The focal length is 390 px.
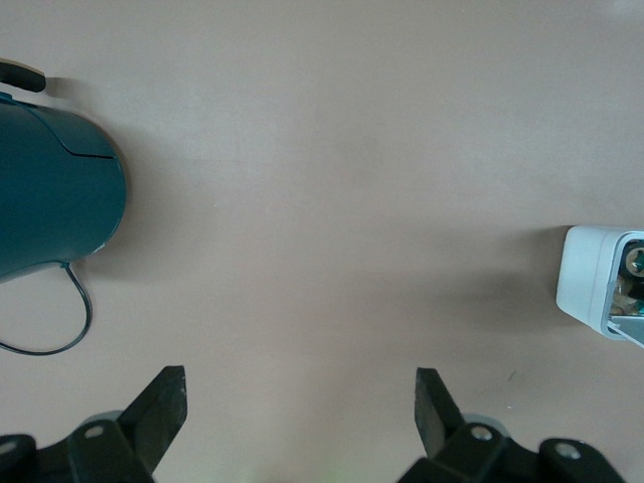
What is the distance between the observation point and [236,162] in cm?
59.6

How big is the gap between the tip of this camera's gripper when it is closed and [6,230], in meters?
0.39

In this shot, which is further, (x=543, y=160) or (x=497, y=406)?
(x=497, y=406)

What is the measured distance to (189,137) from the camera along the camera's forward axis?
0.59 metres

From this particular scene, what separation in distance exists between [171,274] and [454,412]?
58.0 centimetres

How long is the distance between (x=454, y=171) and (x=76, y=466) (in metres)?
0.59

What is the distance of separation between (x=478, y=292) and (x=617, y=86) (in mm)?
372

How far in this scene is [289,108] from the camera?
58.4 cm

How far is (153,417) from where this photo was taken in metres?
0.13

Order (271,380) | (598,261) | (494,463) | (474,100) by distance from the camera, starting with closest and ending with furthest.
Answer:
1. (494,463)
2. (598,261)
3. (474,100)
4. (271,380)

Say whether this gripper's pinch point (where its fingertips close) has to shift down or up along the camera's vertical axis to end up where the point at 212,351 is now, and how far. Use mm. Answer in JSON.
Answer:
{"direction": "down", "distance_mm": 113}

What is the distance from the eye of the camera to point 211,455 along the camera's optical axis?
675mm

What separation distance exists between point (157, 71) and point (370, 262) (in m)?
0.43

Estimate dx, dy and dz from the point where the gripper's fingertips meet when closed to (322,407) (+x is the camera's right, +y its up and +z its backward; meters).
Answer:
(0.006, -0.212, -0.497)

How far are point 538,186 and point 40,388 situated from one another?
2.890ft

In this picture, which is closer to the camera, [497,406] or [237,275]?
[237,275]

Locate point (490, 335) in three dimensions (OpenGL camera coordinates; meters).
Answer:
(0.274, -0.149, -0.643)

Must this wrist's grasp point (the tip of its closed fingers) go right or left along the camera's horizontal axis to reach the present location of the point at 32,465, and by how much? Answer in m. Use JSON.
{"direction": "left", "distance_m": 0.065}

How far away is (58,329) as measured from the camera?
2.079ft

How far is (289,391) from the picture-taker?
2.153ft

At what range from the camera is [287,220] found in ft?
2.00

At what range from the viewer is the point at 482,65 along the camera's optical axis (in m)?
0.57

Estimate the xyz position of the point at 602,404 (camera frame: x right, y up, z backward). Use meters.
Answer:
(0.476, -0.272, -0.665)

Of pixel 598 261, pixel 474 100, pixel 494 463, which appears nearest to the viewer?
pixel 494 463

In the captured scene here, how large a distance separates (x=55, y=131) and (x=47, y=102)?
0.15 m

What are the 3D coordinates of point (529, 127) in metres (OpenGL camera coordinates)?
(0.312, 0.181, -0.591)

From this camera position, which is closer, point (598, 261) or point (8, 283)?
point (598, 261)
